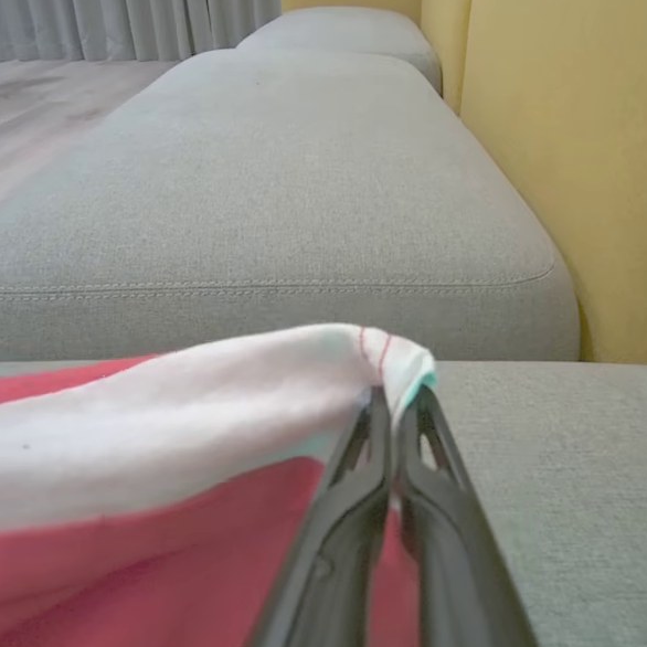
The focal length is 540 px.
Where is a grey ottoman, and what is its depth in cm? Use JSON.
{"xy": [282, 197], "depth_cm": 48.9}
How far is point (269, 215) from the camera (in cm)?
46.5
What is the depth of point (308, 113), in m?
0.704
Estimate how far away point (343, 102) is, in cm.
77.4
